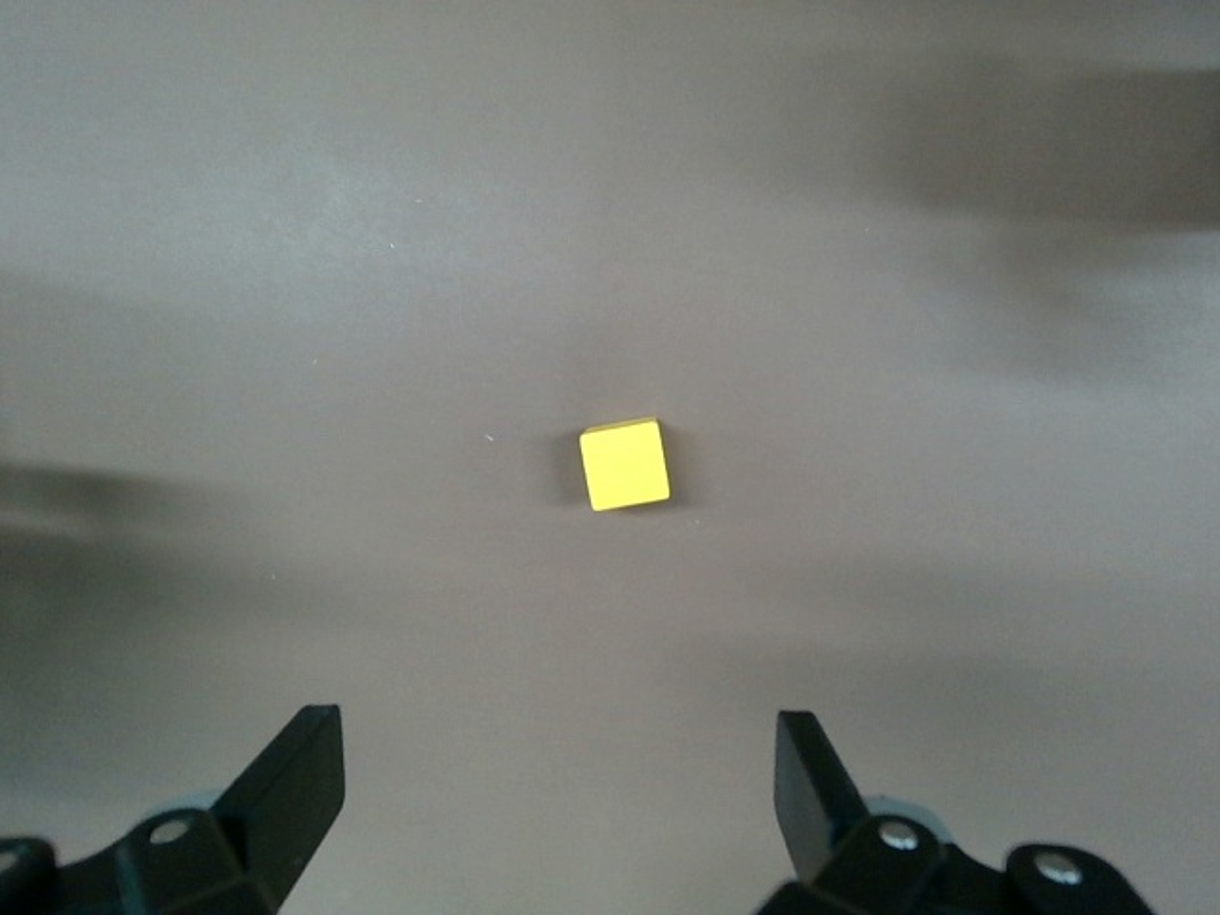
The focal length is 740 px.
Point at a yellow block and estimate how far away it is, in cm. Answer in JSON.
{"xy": [628, 466], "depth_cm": 46.0}
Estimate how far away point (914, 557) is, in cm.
50.8
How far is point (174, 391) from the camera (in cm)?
51.4
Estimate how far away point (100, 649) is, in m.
0.542
